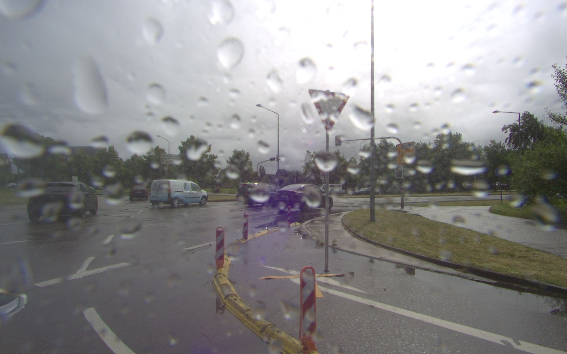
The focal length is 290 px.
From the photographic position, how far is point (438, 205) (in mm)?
24847

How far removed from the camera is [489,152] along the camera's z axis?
74.1m

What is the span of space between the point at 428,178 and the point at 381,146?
1007 inches

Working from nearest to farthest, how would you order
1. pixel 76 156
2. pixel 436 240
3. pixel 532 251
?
pixel 532 251 → pixel 436 240 → pixel 76 156

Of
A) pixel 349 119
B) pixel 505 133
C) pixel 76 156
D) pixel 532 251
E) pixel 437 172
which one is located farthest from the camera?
pixel 437 172

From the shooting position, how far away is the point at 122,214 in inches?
566

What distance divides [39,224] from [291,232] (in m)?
9.25

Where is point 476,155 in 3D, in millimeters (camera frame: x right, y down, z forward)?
(45685, -6191, 68798)

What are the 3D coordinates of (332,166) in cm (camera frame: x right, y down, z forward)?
(862, -277, 5155)

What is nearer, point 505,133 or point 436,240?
point 436,240

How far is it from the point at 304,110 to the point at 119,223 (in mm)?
9168

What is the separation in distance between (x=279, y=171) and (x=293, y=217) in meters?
23.3

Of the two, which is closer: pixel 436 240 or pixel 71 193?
pixel 436 240

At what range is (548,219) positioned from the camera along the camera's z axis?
12358 millimetres

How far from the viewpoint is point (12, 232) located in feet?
28.6

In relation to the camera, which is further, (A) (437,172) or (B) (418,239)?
(A) (437,172)

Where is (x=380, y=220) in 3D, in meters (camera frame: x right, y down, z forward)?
(4.16, 1.59, 12.46)

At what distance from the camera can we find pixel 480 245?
7.66m

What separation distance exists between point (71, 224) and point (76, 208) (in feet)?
2.02

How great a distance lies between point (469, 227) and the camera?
11.6m

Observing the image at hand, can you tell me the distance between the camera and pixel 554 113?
11623mm

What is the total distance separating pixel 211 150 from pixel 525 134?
1796 inches

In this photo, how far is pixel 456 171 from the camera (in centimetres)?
6197
